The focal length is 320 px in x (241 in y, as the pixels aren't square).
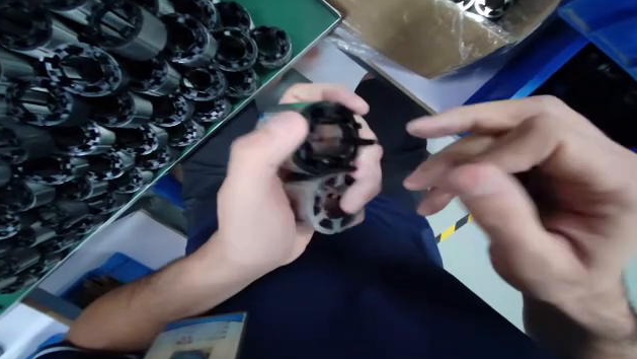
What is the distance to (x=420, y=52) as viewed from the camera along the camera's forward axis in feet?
1.318

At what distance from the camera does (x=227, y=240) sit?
0.159 metres

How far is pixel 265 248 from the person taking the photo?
6.32 inches

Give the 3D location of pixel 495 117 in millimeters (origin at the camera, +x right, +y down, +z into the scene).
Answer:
(78, -36, 144)

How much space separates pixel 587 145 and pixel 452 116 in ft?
0.168

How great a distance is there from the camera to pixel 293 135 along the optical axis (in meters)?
0.136

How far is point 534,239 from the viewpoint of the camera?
0.407 ft

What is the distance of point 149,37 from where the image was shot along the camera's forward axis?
0.247 m

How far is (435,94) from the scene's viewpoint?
19.61 inches

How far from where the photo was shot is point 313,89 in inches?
6.79

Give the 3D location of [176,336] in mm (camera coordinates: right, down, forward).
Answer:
(-102, 150, 224)

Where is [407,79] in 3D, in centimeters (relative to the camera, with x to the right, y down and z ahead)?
(13.4, -20.0, 49.2)

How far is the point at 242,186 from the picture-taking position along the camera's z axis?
13.8 cm
